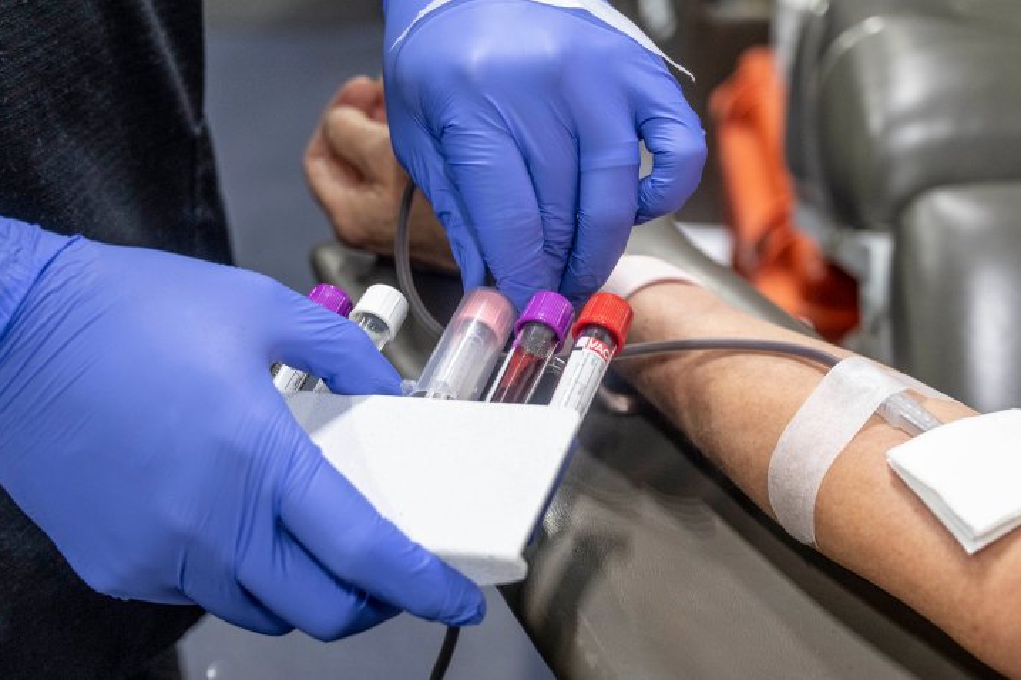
Does the white medical tape at [823, 438] have a width larger than 0.039 m?
[a] No
[b] Yes
Answer: [a] No
Any idea how far the folded gauze square at [1000, 470] is from the blood collection tube at [593, 350]?
[a] 0.231 m
[b] 0.066 m
[c] 0.035 m
[d] 0.124 m
Answer: [d] 0.124 m
Please tell me the depth of the white medical tape at [823, 438] as seen from the camera.
[a] 0.461 m
[b] 0.825 m
Answer: [a] 0.461 m
